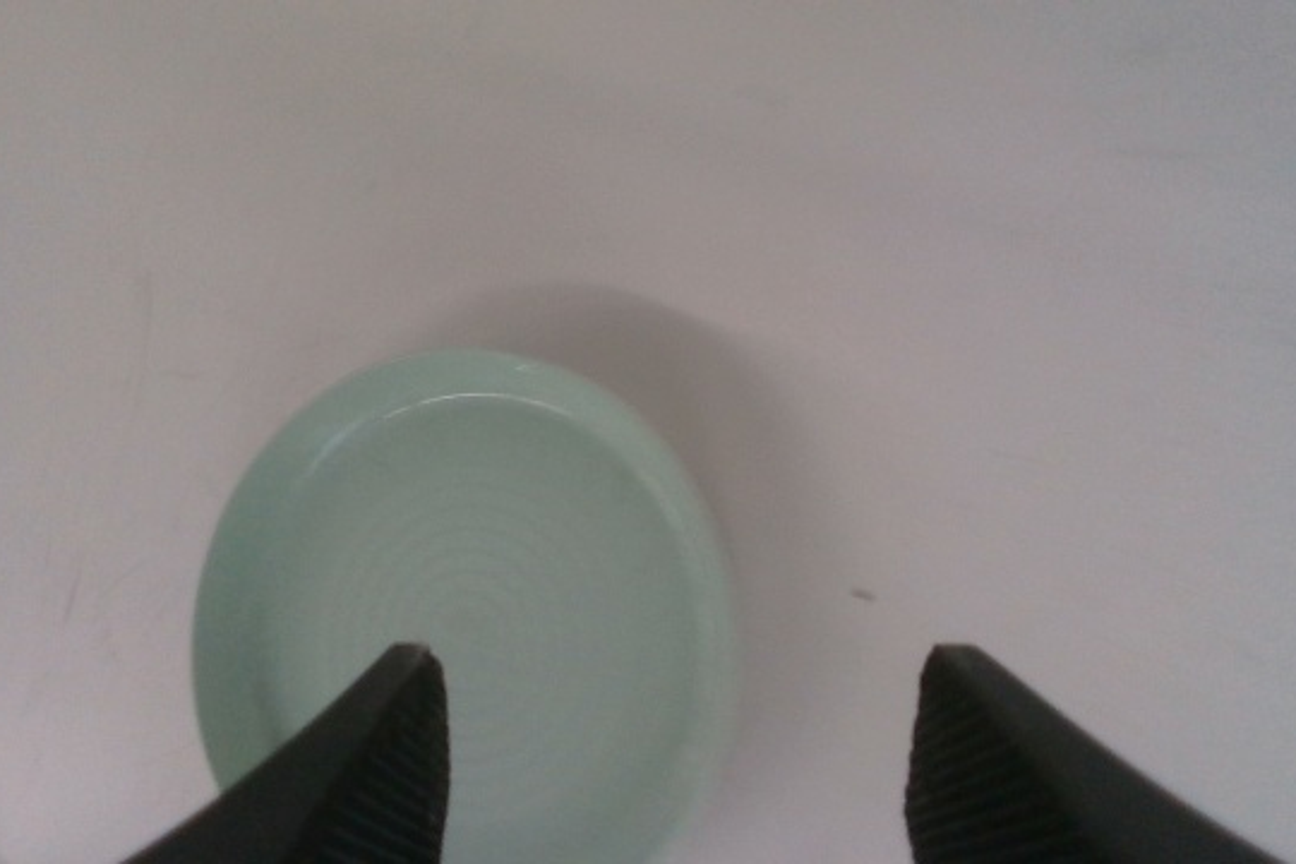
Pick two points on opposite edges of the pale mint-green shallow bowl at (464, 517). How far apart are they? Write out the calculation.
Actual size ≈ 17.3 cm
Edge pixels: (198, 607), (728, 607)
Size in the image = 728 - 198 = 530 px
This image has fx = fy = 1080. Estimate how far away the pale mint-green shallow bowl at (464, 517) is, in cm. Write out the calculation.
Depth = focal length × actual size / size in the image = 1080 × 17.3 / 530 = 35.3 cm
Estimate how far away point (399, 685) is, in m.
0.102
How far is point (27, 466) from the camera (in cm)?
44.8
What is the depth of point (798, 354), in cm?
34.6
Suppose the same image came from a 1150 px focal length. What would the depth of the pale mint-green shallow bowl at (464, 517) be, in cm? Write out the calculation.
Depth = focal length × actual size / size in the image = 1150 × 17.3 / 530 = 37.5 cm
